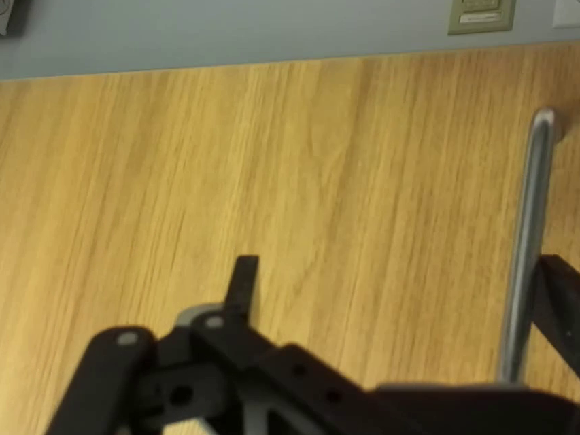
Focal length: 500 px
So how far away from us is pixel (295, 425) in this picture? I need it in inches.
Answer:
3.3 in.
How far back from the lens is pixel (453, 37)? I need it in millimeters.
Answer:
587 mm.
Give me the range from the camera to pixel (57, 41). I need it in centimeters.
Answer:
100.7 cm.
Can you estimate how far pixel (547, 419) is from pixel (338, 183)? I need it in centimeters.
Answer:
13.8 cm.
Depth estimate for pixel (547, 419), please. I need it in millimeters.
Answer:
88 mm.
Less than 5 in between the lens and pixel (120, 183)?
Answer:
Nope.
